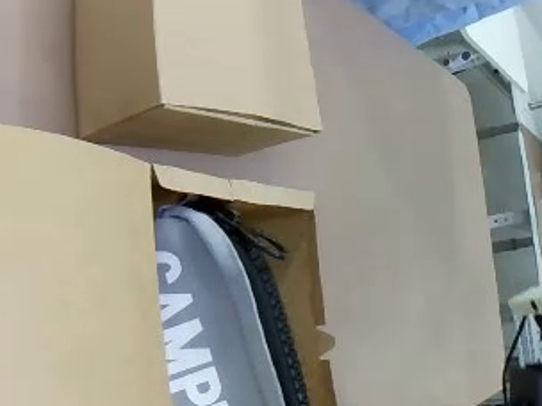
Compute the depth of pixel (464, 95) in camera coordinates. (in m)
1.183 m.
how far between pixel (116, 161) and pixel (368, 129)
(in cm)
52.4 cm.
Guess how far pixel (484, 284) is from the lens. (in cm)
109.6 cm.
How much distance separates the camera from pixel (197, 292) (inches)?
16.2 in.
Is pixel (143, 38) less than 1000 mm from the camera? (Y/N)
Y.
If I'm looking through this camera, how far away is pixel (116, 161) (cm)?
34.6 cm.
